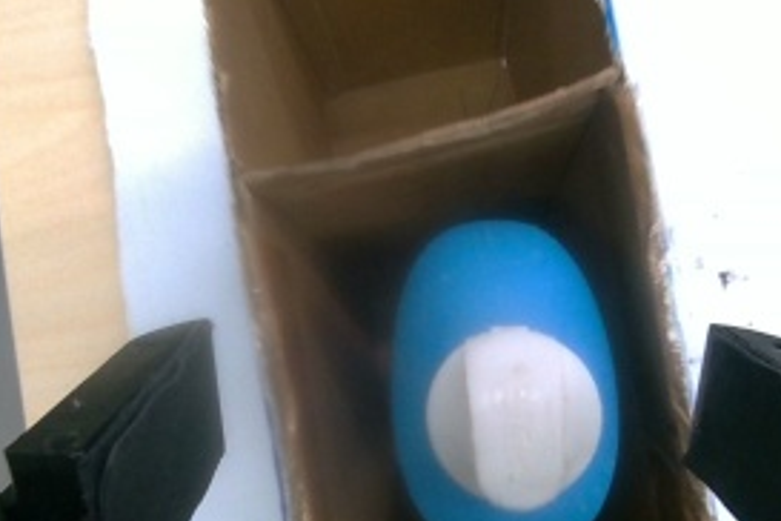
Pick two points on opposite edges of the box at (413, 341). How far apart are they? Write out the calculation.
Physical size ≈ 9.6 cm
Opposite edges: (266, 366), (667, 300)
Size in the image = √((667 - 266)² + (366 - 300)²) = 406 px
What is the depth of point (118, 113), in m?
0.347
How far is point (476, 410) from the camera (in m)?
0.112
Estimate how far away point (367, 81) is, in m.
0.316
